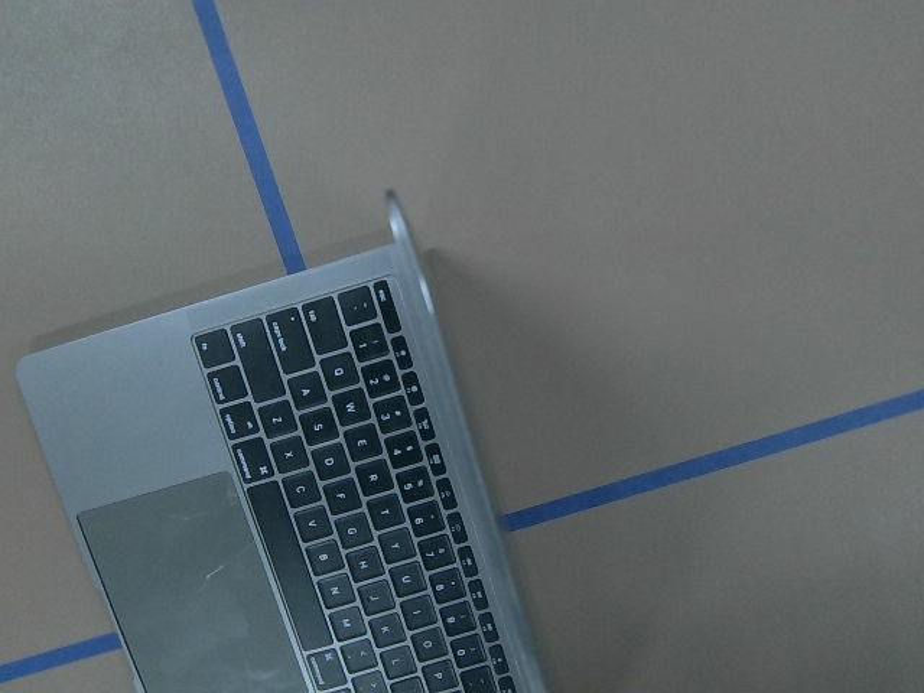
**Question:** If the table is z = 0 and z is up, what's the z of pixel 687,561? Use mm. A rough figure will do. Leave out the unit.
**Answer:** 0

